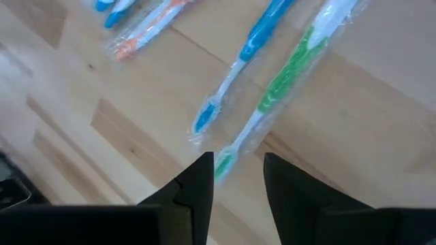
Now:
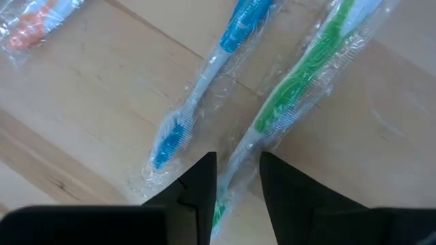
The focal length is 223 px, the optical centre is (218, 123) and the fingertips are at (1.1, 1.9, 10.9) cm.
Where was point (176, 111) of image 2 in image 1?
[211, 96]
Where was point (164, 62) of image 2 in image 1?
[205, 67]
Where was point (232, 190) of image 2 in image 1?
[241, 151]
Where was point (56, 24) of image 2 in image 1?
[141, 45]
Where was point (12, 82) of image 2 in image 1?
[112, 80]
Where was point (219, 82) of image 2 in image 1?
[238, 80]
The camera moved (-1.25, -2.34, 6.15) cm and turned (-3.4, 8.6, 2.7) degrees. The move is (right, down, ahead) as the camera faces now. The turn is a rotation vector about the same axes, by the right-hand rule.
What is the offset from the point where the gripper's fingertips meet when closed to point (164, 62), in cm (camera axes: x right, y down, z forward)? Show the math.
In image 1: (205, 67)
Lens distortion: small
With the camera's turn undone = (205, 67) rotated by (3.4, -8.6, -2.7) degrees = (167, 53)
Parallax in y = 53 - 62 = -9 px, too small to triangulate
Depth by eye: about 10.4 cm
Right of the camera = (x - centre x) * depth / focal length = (164 - 218) * 10.4 / 223 = -2.5 cm
Down from the camera = (y - centre y) * depth / focal length = (62 - 123) * 10.4 / 223 = -2.8 cm
Offset = (right, down, depth) - fingertips = (-2.5, -2.8, 10.4) - (1.1, 1.9, 10.9) = (-3.6, -4.7, -0.5) cm
Is that point where the fingertips would close? no
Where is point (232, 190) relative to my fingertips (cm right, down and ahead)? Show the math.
In image 1: (241, 151)
Lens distortion: small
With the camera's turn undone = (241, 151) rotated by (3.4, -8.6, -2.7) degrees = (208, 137)
Parallax in y = 137 - 190 = -53 px
Pixels from centre = 137 - 123 = 14 px
Depth = (focal length * move down - pixels from centre * move ahead) / parallax = (223 * (-2.34) - 14 * 6.15) / (-53) = (-521.82 - 86.1) / (-53) = -607.92 / (-53) = 11.5 cm
Right of the camera = (x - centre x) * depth / focal length = (232 - 218) * 11.5 / 223 = 0.7 cm
Down from the camera = (y - centre y) * depth / focal length = (190 - 123) * 11.5 / 223 = 3.5 cm
Offset = (right, down, depth) - fingertips = (0.7, 3.5, 11.5) - (1.1, 1.9, 10.9) = (-0.4, 1.6, 0.6) cm
Is that point where the fingertips would close? maybe
